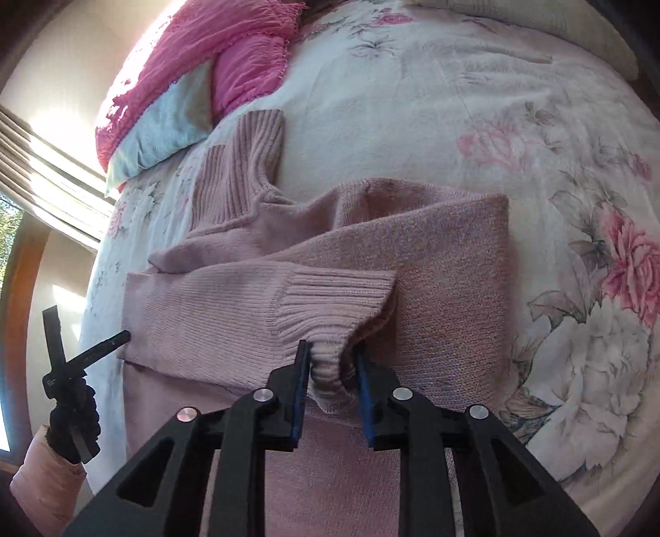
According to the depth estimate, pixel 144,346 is 270 millimetres from the camera.
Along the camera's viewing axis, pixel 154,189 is 410 millimetres out.
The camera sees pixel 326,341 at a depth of 126 millimetres.
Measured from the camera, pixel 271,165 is 234 millimetres away.
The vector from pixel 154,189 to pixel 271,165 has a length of 360 millimetres.
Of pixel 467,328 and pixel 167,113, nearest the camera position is pixel 467,328.
